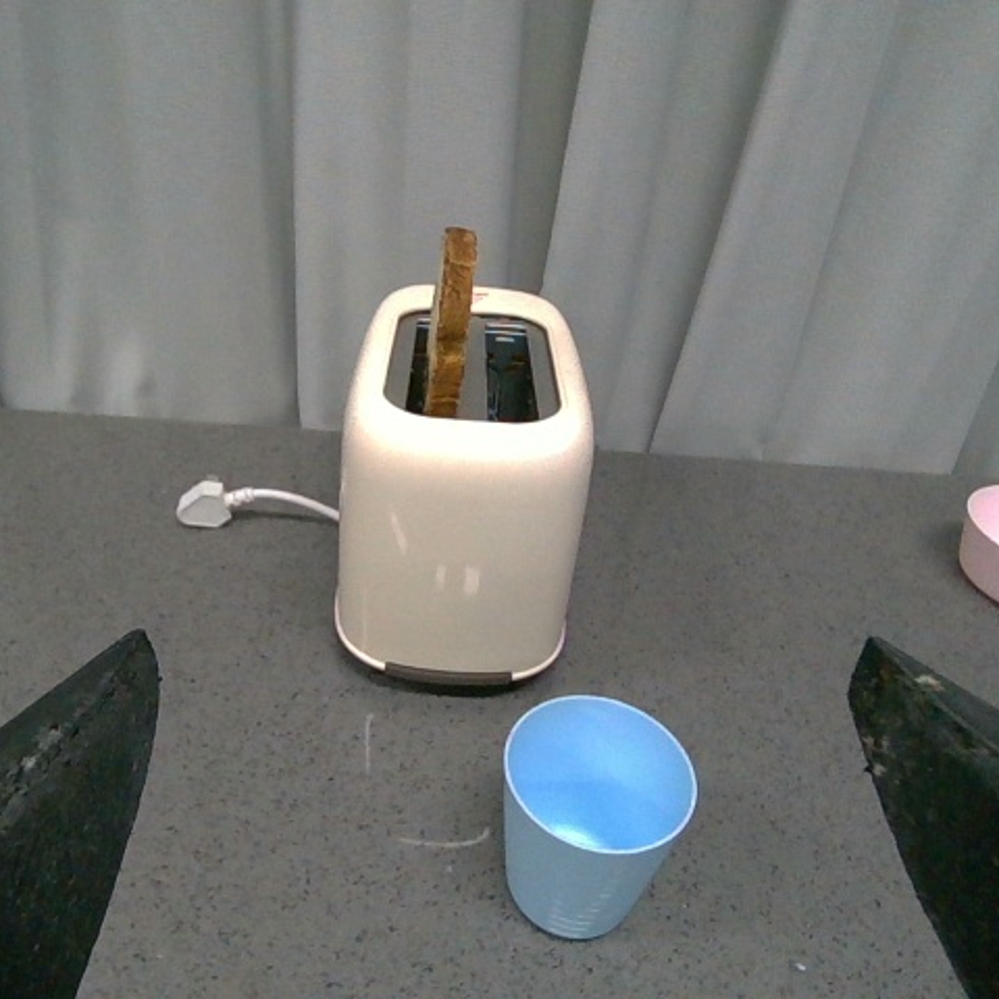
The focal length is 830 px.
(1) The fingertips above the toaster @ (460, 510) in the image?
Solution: No.
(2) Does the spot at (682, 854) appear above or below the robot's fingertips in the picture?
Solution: In the picture, the spot at (682, 854) is below the robot's fingertips.
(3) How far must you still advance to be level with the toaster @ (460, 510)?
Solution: About 27.5 cm along the axis.
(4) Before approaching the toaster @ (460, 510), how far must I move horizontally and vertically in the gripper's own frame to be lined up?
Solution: Shift 1.0 cm right and 13.7 cm down.
